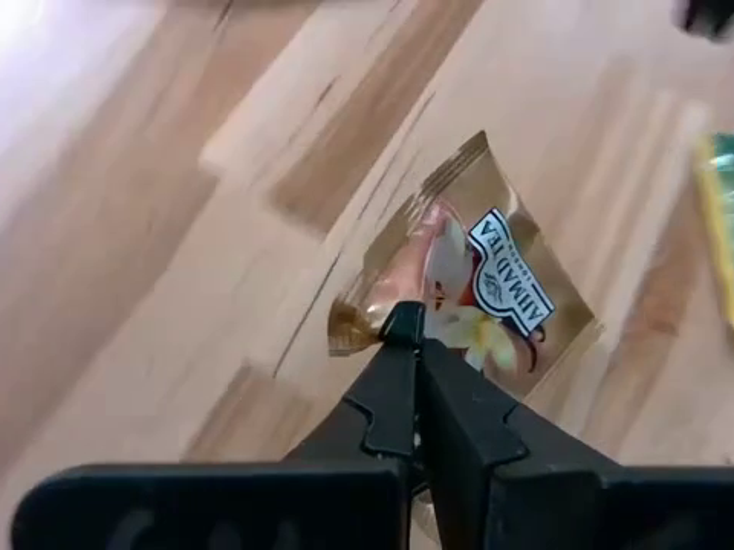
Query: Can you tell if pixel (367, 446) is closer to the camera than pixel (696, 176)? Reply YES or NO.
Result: YES.
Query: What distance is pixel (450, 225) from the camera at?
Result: 10.9cm.
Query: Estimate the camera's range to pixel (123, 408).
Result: 12.3cm.
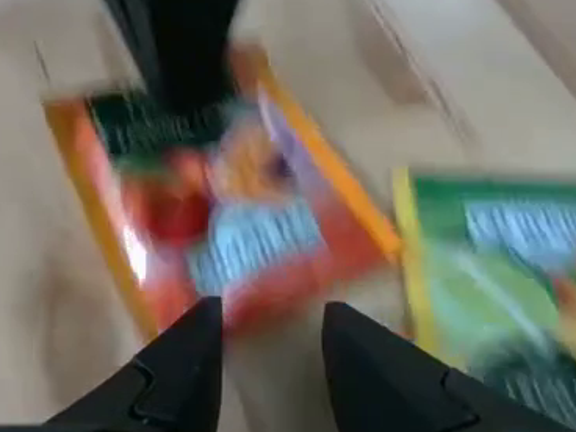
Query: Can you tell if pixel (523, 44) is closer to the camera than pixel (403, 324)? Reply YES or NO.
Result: NO.
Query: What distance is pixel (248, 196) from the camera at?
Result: 12.1cm.
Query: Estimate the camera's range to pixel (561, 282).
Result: 12.0cm.
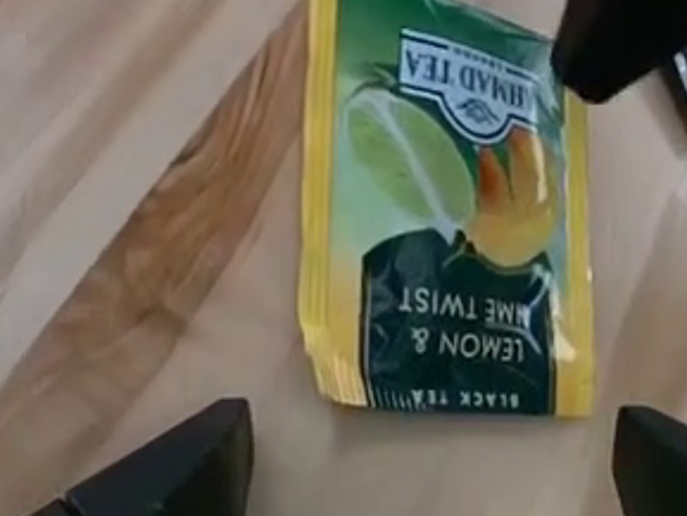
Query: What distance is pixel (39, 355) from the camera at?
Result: 9.4cm.
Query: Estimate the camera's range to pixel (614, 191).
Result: 15.9cm.
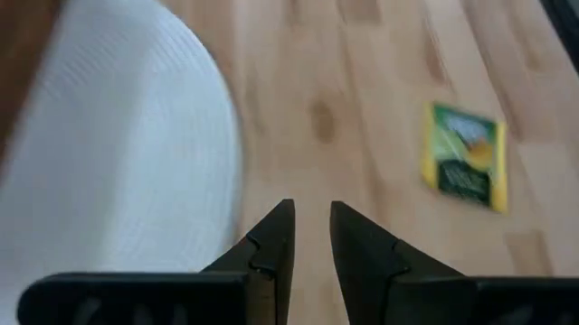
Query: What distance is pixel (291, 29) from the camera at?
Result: 24.9cm.
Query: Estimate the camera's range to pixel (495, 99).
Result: 24.9cm.
